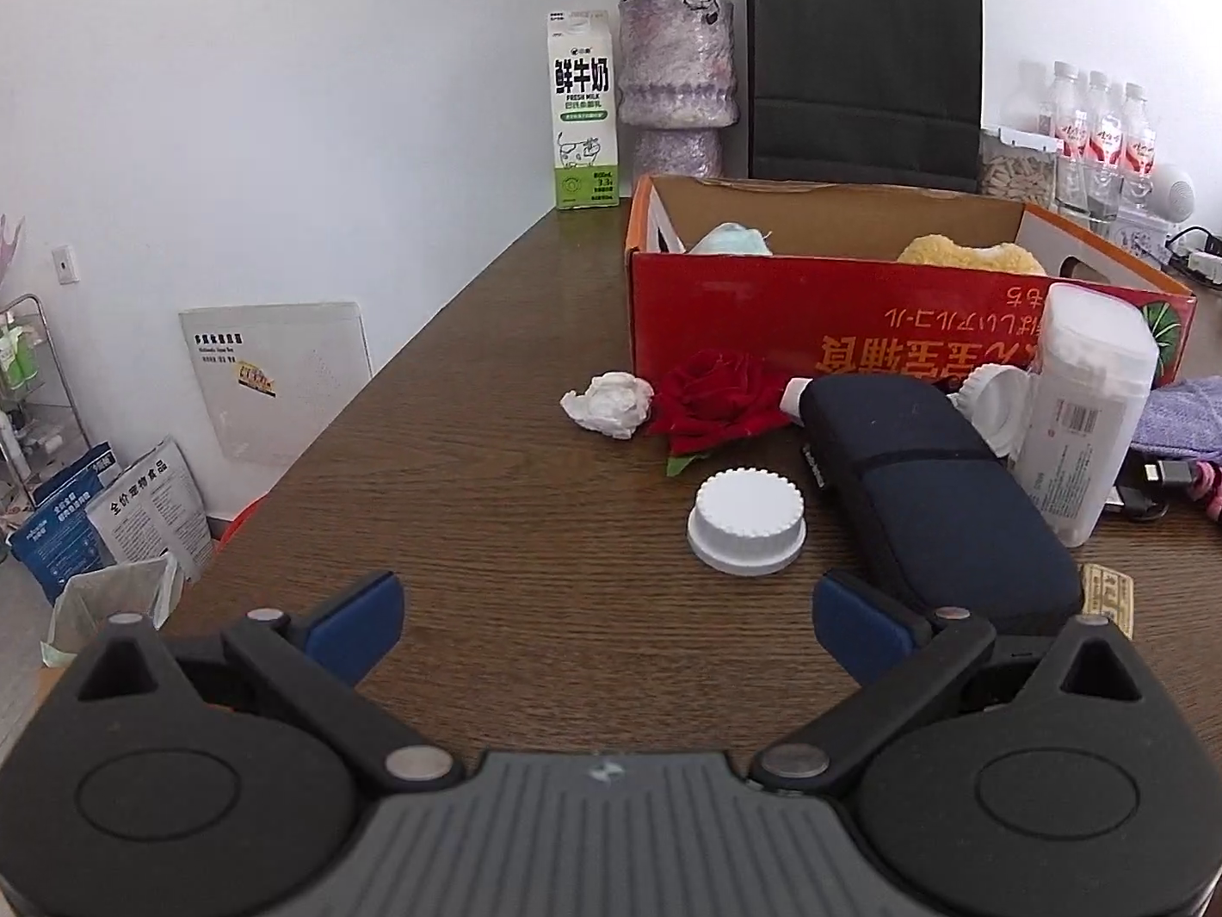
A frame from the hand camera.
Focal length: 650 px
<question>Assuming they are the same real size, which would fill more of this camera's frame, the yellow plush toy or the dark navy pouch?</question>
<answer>the dark navy pouch</answer>
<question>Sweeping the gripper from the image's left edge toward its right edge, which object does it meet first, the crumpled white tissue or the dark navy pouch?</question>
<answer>the crumpled white tissue</answer>
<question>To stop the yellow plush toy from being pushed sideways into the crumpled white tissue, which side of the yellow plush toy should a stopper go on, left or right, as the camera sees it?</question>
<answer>left</answer>
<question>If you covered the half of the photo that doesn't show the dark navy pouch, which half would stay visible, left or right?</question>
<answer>right</answer>
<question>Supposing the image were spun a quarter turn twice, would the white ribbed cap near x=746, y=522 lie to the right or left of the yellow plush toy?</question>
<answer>right</answer>
